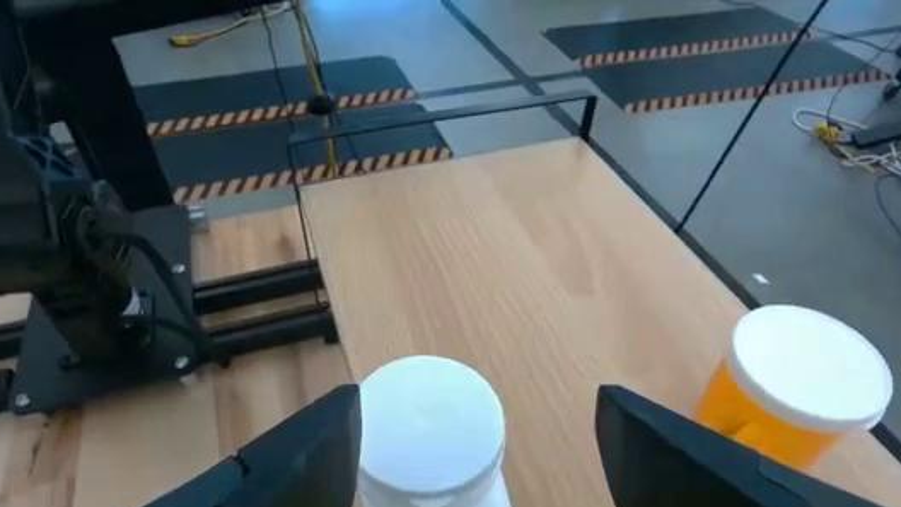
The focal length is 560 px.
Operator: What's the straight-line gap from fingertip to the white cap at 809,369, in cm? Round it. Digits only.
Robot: 12
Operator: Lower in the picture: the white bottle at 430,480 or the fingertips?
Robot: the white bottle at 430,480
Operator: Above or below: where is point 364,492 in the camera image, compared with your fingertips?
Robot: below
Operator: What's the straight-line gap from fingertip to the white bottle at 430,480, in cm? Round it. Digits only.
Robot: 3
